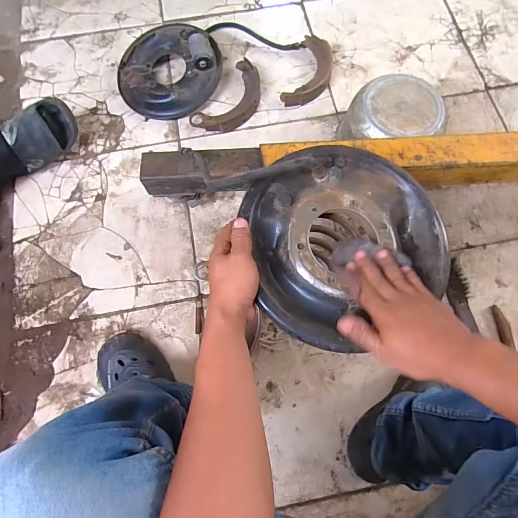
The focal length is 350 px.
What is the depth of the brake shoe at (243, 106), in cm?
88.8
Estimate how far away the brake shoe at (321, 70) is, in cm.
90.8
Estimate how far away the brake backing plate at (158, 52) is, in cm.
88.8
